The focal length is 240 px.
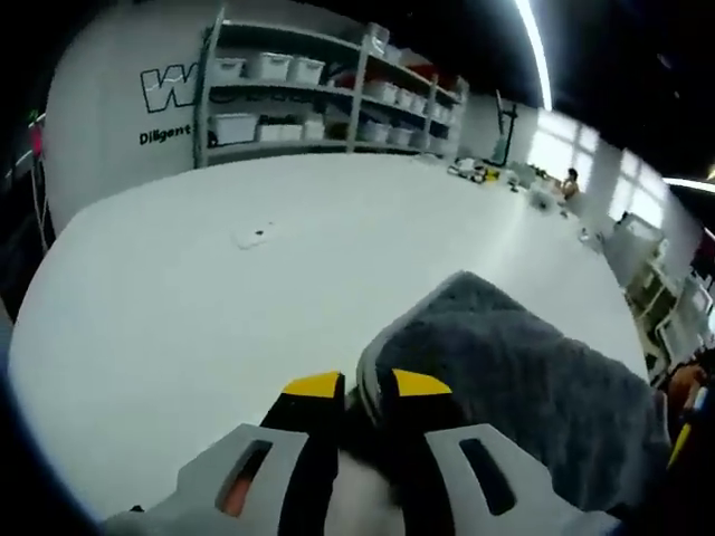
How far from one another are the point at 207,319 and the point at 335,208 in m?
0.282

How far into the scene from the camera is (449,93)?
3058 mm

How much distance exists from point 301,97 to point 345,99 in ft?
2.048

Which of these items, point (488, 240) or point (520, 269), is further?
point (488, 240)

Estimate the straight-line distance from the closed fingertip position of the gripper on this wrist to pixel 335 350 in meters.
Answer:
0.040

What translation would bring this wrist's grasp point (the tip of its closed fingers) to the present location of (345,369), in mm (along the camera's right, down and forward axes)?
(-8, 17, 23)

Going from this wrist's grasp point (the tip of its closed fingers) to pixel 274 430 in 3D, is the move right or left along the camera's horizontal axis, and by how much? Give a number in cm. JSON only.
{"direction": "left", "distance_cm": 2.8}

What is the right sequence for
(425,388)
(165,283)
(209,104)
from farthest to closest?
(209,104), (165,283), (425,388)

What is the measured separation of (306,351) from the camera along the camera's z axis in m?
0.155

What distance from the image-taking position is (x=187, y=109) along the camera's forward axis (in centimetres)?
146.3

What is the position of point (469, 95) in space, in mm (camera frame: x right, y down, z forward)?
(2625, -4176, 4201)

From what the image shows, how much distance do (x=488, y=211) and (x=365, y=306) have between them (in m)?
0.509

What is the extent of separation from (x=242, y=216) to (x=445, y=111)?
4.295 metres

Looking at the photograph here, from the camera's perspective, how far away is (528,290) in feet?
0.846

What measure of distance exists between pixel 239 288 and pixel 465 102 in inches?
232.58

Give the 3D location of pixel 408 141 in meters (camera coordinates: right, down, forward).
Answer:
(0.709, -1.919, 3.209)

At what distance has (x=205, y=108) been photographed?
3.871ft

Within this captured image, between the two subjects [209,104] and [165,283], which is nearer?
[165,283]

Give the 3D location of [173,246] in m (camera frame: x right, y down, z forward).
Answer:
(-0.243, -0.027, 0.236)

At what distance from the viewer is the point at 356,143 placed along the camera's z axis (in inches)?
99.54

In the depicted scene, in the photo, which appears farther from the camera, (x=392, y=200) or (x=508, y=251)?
(x=392, y=200)

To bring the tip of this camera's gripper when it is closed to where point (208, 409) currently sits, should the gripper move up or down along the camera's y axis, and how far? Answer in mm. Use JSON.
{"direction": "down", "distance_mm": 35}

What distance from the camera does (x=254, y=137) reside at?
193.1 cm

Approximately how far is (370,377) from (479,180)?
1.061 metres

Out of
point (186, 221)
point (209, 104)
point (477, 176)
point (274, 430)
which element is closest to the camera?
point (274, 430)

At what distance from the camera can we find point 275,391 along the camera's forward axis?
12.5 centimetres

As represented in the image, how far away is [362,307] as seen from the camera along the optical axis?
200 millimetres
